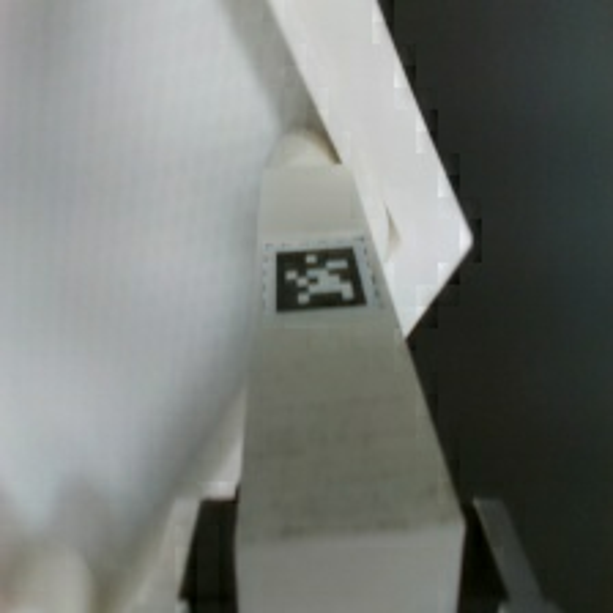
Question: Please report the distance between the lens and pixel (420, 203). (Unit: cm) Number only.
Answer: 16.2

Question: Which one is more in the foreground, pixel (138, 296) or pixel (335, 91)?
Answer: pixel (335, 91)

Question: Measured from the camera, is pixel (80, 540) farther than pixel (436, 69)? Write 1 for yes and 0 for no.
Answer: 1

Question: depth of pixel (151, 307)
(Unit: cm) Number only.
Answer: 19.0

